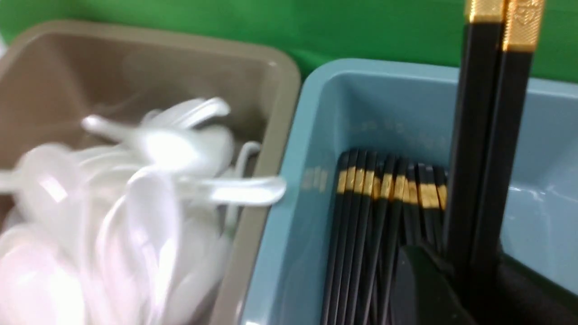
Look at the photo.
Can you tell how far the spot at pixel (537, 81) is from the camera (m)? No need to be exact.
approximately 0.28 meters
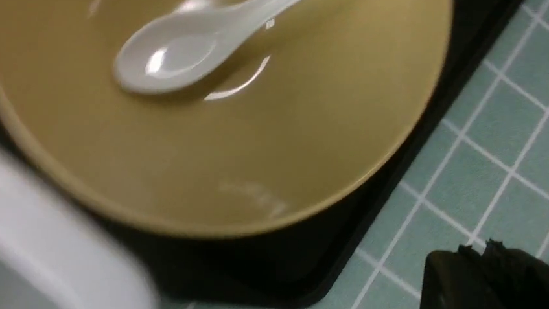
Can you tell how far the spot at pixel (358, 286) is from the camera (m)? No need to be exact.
approximately 0.34 meters
